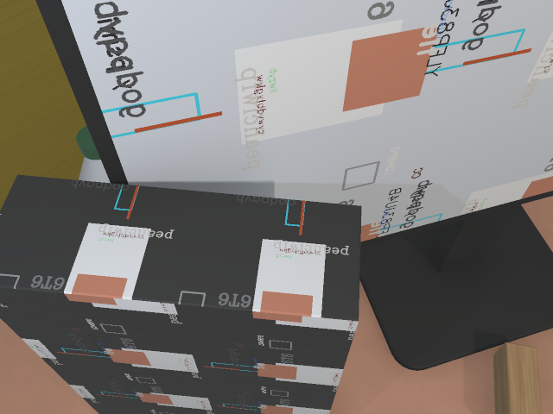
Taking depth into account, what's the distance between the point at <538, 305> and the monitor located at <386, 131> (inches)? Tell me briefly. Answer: Best guess: 13.5 in.
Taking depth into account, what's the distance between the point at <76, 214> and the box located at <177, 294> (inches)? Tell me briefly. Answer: Best guess: 2.9 in.
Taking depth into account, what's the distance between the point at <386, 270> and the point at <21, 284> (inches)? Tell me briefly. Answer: Best guess: 16.0 in.
